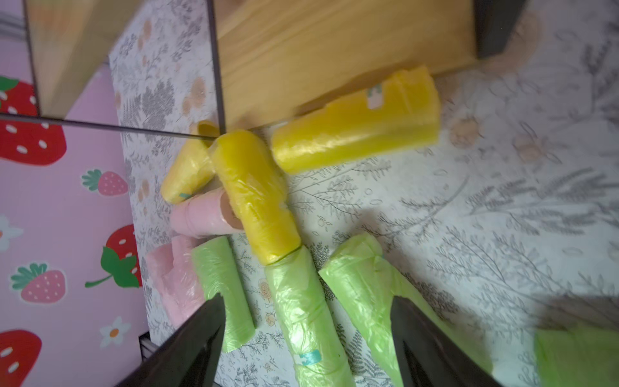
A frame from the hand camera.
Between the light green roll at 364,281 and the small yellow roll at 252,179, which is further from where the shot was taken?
The small yellow roll

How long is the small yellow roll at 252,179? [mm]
137 millimetres

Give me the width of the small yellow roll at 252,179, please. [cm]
6.3 centimetres

